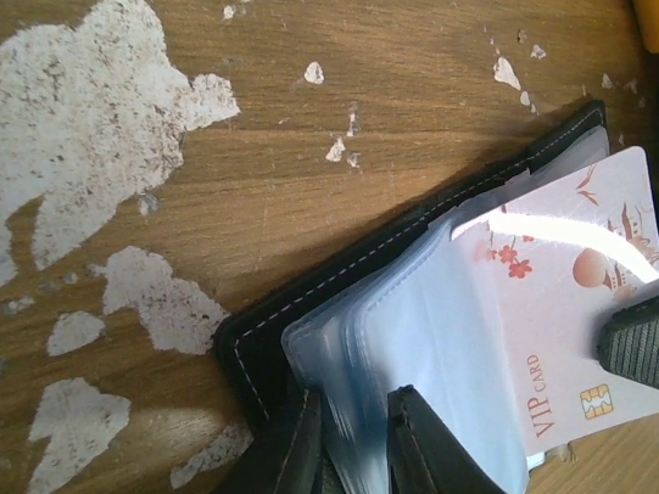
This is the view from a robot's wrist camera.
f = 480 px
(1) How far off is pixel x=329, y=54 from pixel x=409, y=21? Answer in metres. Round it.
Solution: 0.03m
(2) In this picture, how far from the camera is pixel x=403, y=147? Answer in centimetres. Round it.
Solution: 11cm
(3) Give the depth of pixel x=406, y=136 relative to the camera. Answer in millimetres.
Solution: 112mm
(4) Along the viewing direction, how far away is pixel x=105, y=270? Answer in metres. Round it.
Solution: 0.08m
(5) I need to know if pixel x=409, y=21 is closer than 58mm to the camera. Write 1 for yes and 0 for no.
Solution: 0
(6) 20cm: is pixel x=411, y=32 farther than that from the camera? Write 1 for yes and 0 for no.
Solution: 0
